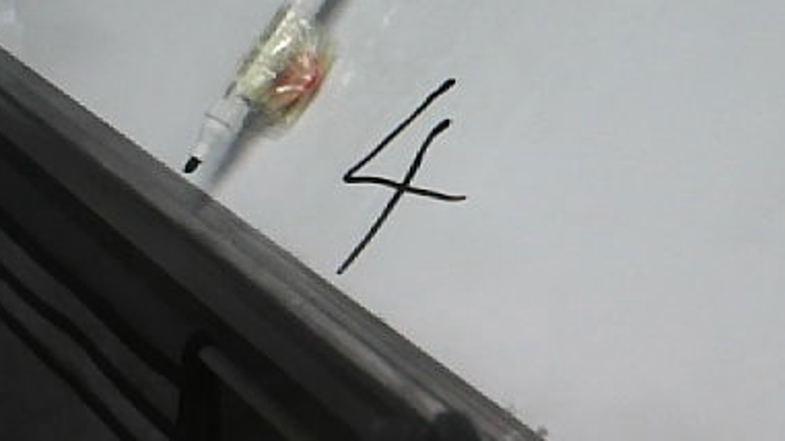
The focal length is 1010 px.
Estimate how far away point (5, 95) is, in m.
0.553
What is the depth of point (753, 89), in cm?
34.1
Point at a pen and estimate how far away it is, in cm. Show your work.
Position in the image: (281, 73)
Edges: (256, 42), (317, 84)
Apparent size = sqrt((317 - 256)^2 + (84 - 42)^2) = 74 px
Actual size: about 3.1 cm
Distance from the camera = focal length * actual size / apparent size = 1010 * 3.1 / 74 = 42.3 cm
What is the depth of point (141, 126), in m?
0.483
